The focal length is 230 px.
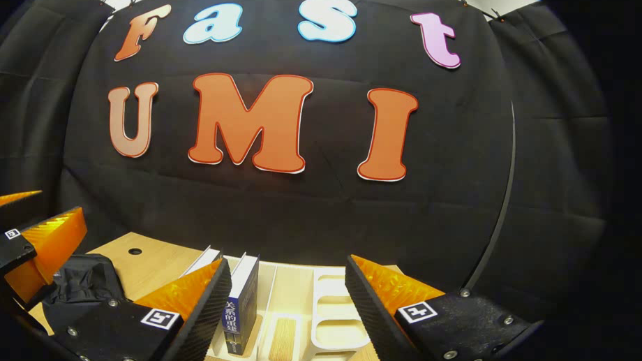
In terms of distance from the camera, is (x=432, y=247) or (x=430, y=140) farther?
(x=432, y=247)

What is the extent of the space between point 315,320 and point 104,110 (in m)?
1.035

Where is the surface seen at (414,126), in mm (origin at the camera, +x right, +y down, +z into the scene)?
(273, -169, 588)

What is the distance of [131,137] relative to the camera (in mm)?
572

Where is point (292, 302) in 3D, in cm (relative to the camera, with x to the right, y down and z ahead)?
(-5.0, 31.5, 43.9)

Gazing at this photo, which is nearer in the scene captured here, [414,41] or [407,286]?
[407,286]

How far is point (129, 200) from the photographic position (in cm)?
63.5

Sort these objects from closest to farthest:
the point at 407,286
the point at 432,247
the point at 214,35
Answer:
the point at 407,286
the point at 214,35
the point at 432,247

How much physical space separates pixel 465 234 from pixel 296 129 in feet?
2.392

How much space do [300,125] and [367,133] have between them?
0.597ft

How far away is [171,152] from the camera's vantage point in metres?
0.589

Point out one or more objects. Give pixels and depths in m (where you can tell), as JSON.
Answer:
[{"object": "white book", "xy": [201, 261]}, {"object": "white bookshelf", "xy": [319, 324], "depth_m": 0.289}, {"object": "blue book", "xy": [243, 303]}, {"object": "schoolbag", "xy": [75, 285]}, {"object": "light wooden table", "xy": [152, 261], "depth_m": 0.545}]

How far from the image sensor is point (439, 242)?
2.280 ft

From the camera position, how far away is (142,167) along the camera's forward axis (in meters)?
0.601

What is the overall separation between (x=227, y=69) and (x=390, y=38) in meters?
0.493

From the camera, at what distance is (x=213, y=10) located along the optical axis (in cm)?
47.3

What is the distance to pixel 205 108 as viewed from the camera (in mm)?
551

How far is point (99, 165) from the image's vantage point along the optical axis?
58.9cm
